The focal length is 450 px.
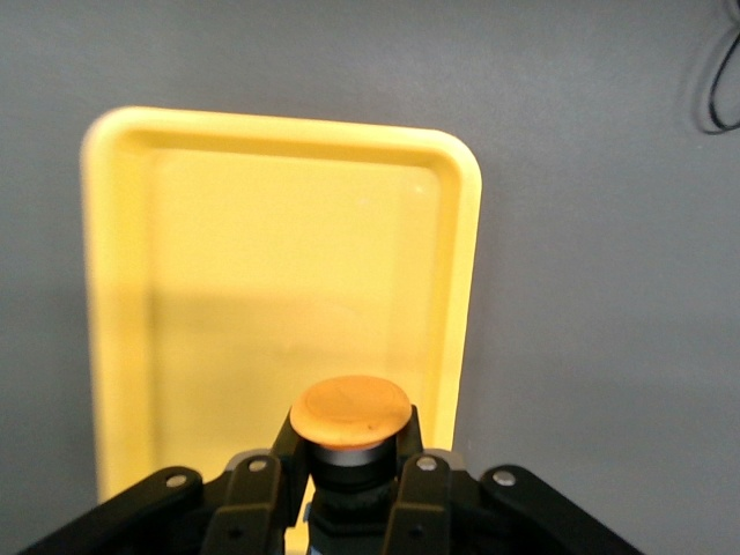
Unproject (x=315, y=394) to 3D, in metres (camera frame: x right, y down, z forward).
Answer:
(-0.019, 0.039, 0.150)

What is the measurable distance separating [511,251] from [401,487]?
262 millimetres

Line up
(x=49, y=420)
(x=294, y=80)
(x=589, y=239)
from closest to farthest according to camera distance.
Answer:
(x=294, y=80), (x=589, y=239), (x=49, y=420)

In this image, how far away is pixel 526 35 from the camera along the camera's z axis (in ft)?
1.02

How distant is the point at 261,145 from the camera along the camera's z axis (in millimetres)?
309

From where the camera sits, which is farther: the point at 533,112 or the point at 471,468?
the point at 471,468

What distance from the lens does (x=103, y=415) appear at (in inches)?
13.10

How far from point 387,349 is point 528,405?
4.95 inches

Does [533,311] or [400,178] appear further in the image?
[533,311]

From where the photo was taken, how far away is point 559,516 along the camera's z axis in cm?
9.4

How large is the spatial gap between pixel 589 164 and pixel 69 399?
44.5 cm

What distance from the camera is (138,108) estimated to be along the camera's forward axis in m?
0.29

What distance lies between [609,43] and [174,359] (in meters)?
0.40

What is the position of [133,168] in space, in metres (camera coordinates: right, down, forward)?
(-0.170, -0.079, 0.314)

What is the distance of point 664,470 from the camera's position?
1.236 feet

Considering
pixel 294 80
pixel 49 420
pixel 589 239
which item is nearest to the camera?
pixel 294 80

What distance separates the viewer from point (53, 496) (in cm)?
37.5

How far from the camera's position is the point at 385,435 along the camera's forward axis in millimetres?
130

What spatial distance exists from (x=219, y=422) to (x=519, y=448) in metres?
0.25

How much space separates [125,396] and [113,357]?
33 mm

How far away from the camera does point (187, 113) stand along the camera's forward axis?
29.5cm

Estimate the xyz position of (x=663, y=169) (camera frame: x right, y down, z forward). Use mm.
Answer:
(216, -82, 330)
